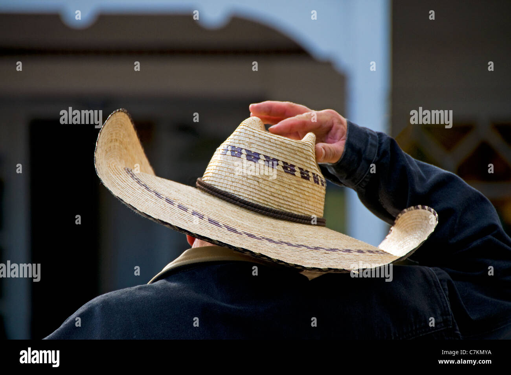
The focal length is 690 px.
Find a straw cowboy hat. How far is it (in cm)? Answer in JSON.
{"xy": [250, 198], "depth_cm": 95.6}
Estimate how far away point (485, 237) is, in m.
1.035
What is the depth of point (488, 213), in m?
1.068
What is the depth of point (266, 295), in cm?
88.5
